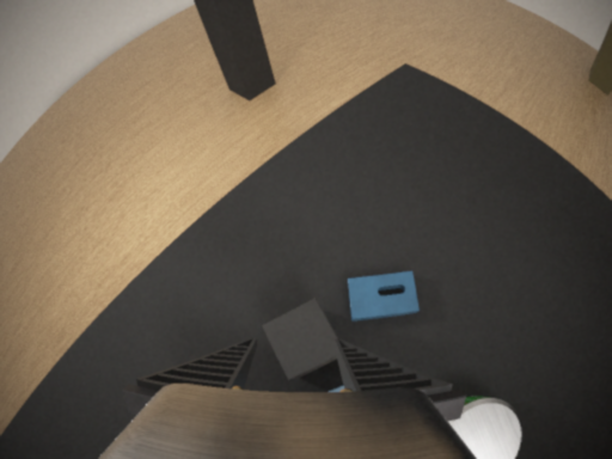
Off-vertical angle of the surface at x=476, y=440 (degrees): 90 deg
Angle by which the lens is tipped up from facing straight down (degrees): 29 deg
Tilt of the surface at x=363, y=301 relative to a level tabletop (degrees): 0 deg
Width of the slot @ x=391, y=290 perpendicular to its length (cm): 0.9 centimetres
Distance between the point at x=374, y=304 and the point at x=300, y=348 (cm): 8.1 centimetres
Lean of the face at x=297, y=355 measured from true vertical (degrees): 90 deg
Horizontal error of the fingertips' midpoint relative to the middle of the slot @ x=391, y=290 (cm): 8.8 centimetres
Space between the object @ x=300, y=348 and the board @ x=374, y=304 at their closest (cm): 1.9 centimetres
